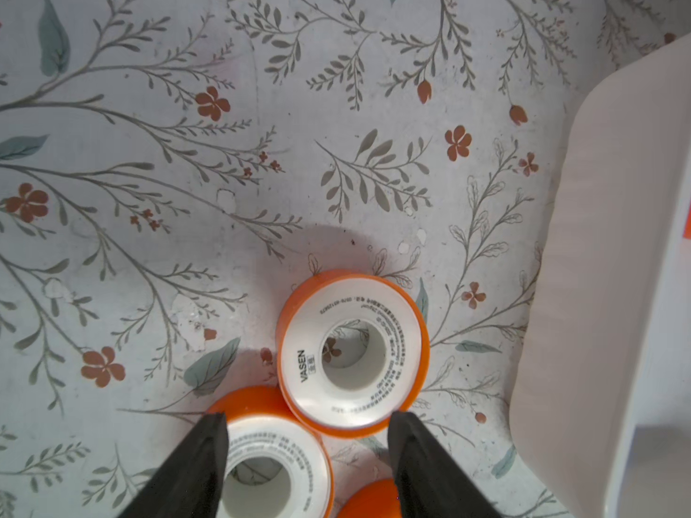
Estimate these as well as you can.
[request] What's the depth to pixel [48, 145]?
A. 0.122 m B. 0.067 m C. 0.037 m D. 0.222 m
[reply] A
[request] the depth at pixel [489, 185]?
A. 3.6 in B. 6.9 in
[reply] B
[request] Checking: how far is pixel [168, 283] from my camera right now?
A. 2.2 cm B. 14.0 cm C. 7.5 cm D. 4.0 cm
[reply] B
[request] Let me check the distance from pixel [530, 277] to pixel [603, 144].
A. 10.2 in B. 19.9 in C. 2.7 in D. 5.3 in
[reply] C
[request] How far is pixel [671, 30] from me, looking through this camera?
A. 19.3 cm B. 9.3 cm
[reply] A
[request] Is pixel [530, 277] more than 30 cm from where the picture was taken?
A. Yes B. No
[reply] B
